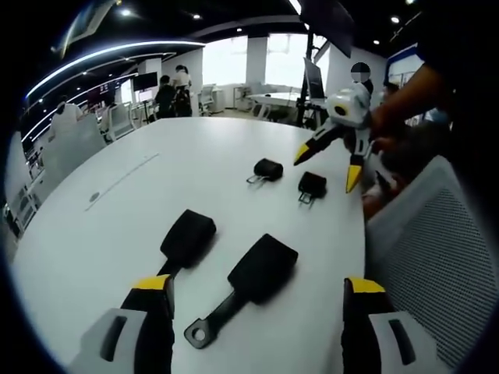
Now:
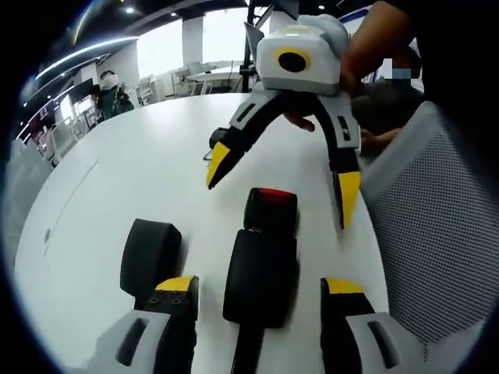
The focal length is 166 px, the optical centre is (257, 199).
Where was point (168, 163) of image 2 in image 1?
[219, 173]
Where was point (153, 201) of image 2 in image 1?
[202, 199]
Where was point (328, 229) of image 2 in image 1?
[327, 252]
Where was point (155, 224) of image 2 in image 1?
[200, 216]
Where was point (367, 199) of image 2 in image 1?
[374, 238]
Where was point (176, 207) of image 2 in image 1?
[218, 208]
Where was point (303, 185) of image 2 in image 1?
[319, 215]
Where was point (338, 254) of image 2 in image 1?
[328, 273]
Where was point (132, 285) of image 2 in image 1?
[169, 247]
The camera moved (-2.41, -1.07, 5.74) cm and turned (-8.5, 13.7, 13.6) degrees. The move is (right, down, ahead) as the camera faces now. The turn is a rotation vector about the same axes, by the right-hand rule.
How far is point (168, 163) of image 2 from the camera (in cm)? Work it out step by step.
Match in image 1: (219, 173)
Lens distortion: too large to triangulate
Estimated depth ≈ 23.1 cm
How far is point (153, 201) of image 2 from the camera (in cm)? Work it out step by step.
Match in image 1: (202, 199)
Lens distortion: too large to triangulate
Estimated depth ≈ 18.1 cm
